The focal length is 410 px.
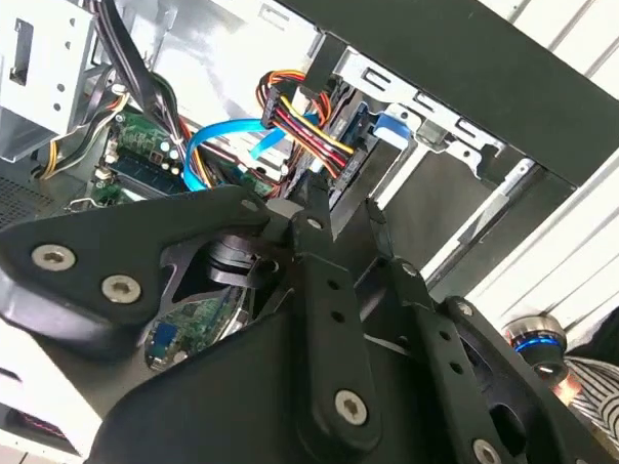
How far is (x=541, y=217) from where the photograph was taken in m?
0.189

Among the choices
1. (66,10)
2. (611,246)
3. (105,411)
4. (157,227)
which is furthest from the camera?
(611,246)

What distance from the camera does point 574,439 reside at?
8.3 cm

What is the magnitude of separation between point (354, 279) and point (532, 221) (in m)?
0.109

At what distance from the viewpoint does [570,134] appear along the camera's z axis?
0.168 meters

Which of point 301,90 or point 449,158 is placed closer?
point 301,90

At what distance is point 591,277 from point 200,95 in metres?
0.425

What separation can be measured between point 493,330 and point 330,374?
65mm

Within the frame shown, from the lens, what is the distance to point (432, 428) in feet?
0.240

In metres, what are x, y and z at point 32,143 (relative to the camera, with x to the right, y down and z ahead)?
(-0.159, -0.050, 0.230)

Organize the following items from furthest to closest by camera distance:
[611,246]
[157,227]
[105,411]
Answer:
[611,246]
[157,227]
[105,411]

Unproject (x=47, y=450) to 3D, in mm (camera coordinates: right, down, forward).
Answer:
(-219, 183, 338)

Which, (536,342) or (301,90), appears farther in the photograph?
(536,342)

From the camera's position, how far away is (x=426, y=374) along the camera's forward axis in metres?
0.083

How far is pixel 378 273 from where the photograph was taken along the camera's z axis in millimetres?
126

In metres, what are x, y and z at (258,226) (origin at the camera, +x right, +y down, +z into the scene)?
(-0.013, -0.001, 0.109)

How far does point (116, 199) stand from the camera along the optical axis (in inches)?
15.14

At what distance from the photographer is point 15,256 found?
0.208 ft

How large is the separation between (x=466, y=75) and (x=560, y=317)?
1.301ft

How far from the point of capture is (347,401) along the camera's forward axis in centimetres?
6.5

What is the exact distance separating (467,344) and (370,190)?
0.379ft

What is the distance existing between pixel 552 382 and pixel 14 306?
50.1cm
